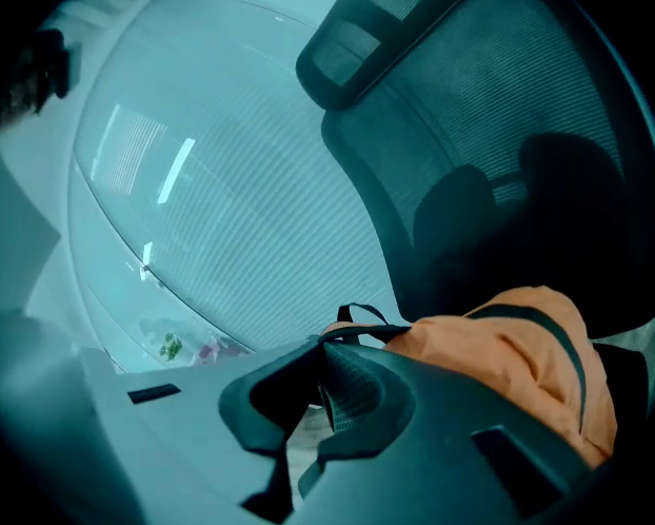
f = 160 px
Looking from the camera, how much further away is point x=365, y=296 than point x=224, y=194? Report lengths in centimetres. ~16.8 cm.
Which of these two is further from the camera: point x=225, y=346, point x=294, y=143? Point x=225, y=346.
how far apart point x=225, y=346 and point x=294, y=143
Report lengths in centimetres. ~84.6 cm.
What's the range from the camera to point x=250, y=290? Report lengths in centimetres. ~55.1 cm.
What's the range from the camera to point x=429, y=213? Report lengths in centimetres. ~21.8 cm.
What's the camera depth reading for point x=234, y=331? Report lengths in centimetres. ~63.6 cm.
